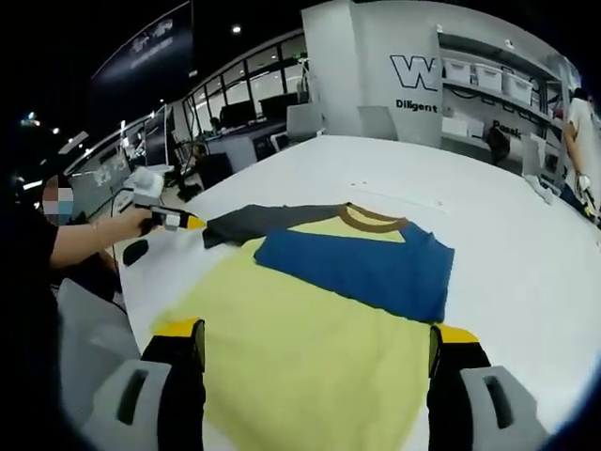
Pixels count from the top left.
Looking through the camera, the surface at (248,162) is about 214 centimeters away.
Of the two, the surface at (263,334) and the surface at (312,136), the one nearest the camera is the surface at (263,334).
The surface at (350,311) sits 23 centimeters from the camera.
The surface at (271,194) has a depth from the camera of 52 centimeters.
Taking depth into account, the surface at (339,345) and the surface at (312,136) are 226 centimeters apart.
